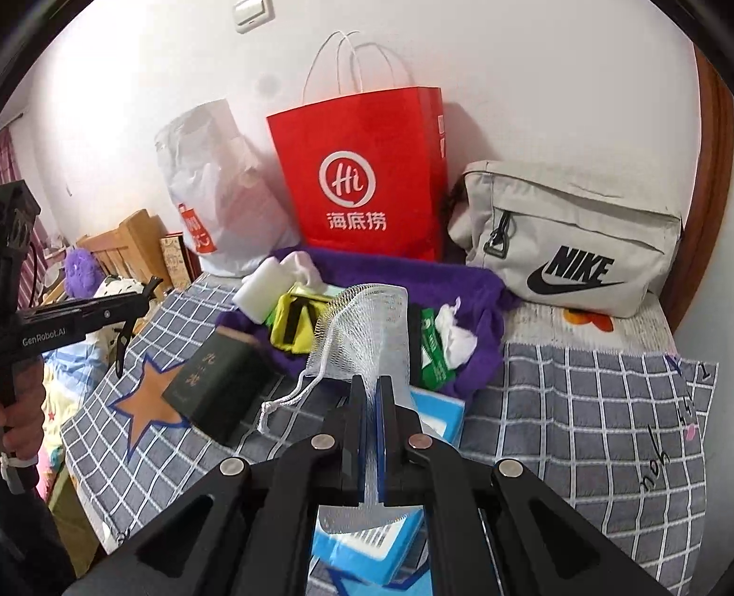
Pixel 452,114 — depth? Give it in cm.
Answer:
roughly 37.0 centimeters
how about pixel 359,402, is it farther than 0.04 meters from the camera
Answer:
yes
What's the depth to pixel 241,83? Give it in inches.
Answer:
roughly 16.9 inches
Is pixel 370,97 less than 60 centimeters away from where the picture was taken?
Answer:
yes
